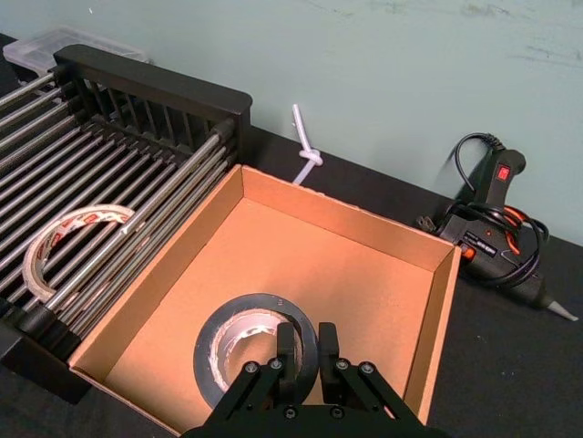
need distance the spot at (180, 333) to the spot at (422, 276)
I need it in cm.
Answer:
~19.8 cm
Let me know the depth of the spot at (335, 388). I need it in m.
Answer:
~0.151 m
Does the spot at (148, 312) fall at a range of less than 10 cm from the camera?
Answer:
No
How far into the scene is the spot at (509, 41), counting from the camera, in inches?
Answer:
~10.1 in
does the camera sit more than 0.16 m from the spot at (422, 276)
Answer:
Yes
